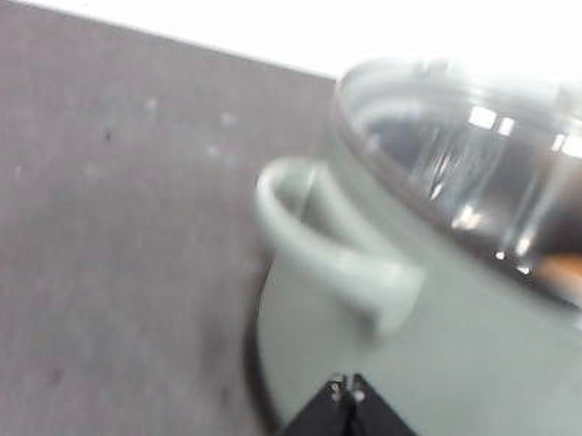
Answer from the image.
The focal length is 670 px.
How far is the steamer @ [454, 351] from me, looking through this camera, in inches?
8.0

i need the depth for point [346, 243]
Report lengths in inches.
8.9

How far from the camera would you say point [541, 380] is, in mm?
192

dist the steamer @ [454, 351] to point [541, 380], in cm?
2.7

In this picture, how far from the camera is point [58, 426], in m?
0.272

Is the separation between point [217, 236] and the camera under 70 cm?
yes

